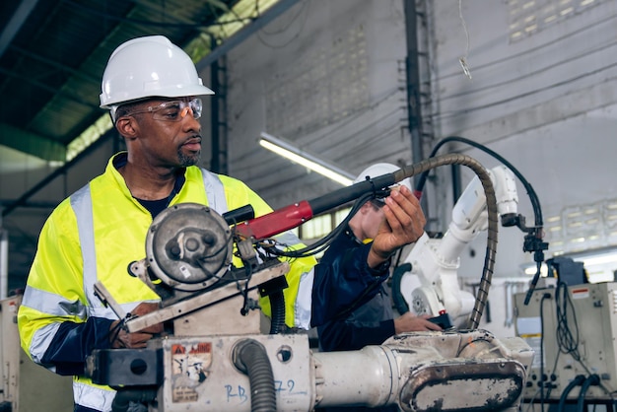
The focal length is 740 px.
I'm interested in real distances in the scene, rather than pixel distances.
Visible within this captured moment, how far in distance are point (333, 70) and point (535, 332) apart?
3.84 metres

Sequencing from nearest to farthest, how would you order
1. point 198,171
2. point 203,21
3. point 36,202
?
point 198,171 → point 203,21 → point 36,202

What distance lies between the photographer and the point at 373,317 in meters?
2.63

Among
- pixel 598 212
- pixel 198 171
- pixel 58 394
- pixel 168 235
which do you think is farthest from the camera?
pixel 598 212

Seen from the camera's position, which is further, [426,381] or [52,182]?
[52,182]

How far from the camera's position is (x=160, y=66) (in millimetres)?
1727

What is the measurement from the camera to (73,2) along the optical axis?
8023mm

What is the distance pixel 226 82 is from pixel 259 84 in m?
0.87

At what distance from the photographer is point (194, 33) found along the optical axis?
29.1 feet

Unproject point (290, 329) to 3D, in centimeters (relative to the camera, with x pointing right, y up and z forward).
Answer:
(-4, -24, 143)

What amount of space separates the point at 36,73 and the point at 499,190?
918cm

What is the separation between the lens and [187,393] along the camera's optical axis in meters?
1.11

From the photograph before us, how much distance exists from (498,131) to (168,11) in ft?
15.2

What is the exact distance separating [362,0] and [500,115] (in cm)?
198

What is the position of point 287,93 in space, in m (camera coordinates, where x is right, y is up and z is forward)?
(-0.21, 1.13, 7.45)

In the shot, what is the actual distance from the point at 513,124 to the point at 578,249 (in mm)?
986

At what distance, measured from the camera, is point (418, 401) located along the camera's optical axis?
122cm

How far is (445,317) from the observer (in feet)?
8.25

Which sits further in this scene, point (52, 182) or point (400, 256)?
point (52, 182)

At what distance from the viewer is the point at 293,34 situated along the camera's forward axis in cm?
740

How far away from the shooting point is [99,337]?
1.44 metres

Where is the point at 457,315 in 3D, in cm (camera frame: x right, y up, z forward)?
(64, -47, 317)
